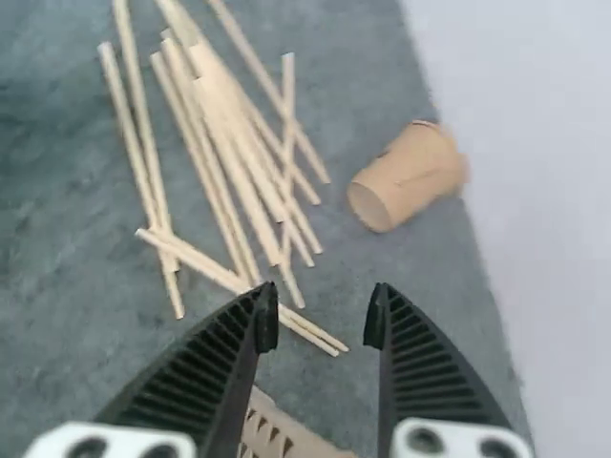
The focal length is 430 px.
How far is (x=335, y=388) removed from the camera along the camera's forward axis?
0.369 m

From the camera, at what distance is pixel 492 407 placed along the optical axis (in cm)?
8.4

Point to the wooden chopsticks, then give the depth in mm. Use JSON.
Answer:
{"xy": [224, 142], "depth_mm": 326}

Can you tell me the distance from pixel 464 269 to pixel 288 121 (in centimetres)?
24.9

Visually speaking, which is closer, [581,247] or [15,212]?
[15,212]

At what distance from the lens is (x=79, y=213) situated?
0.277 meters

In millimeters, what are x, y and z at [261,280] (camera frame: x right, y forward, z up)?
(-43, 339, -40)

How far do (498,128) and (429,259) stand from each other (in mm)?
143

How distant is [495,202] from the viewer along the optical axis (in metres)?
0.445

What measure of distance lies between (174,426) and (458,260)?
42.3 centimetres

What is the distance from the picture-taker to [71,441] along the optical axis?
0.225ft

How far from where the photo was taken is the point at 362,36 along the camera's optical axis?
416 mm

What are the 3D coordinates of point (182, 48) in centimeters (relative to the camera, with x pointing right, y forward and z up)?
(-9.7, 31.8, 13.3)

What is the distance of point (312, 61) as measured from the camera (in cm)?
38.3

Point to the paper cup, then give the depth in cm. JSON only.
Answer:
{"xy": [407, 176], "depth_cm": 35.5}

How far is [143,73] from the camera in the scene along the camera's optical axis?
1.001 ft

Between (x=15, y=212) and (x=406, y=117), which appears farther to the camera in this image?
(x=406, y=117)

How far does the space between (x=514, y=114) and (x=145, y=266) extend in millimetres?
343

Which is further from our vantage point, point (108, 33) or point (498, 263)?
point (498, 263)
